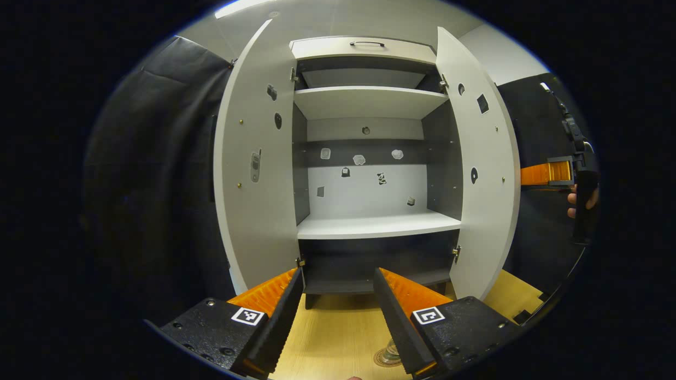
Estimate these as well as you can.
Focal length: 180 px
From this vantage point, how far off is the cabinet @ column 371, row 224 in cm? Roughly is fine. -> 51
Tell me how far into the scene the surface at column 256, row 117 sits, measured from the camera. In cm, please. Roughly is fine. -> 23
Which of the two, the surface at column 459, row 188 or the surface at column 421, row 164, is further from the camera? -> surface at column 421, row 164
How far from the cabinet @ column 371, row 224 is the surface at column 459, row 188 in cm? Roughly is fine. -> 30
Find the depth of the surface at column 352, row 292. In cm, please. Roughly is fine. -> 41
